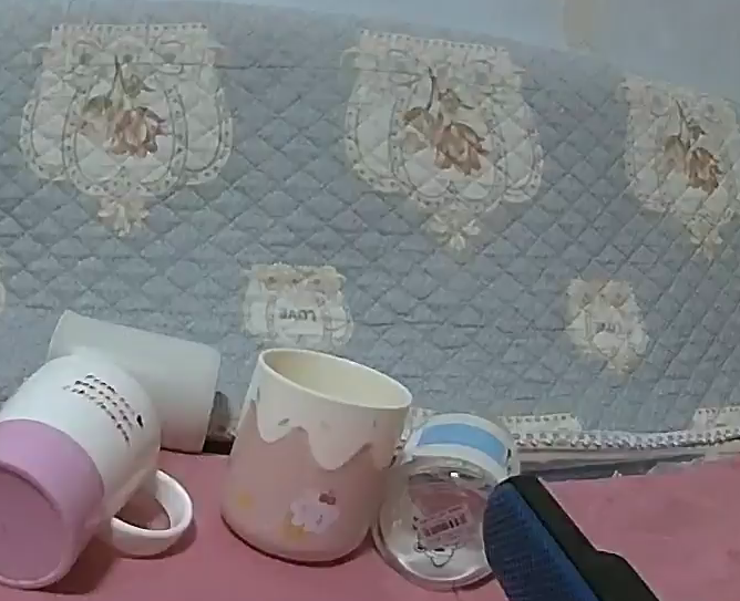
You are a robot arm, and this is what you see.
Prompt: Can you tell how far point [496, 248] is from the camera?
(1) 23.8 inches (2) 13.0 inches (3) 43.5 inches
Response: (1) 23.8 inches

Prompt: I want to know how far point [276, 11] is from the camera.
(1) 23.3 inches (2) 48.1 inches
Response: (1) 23.3 inches

Prompt: How much distance separates the camera from point [676, 558]?
(1) 6.8 inches (2) 28.8 inches (3) 14.0 inches (4) 59.5 inches
Response: (3) 14.0 inches

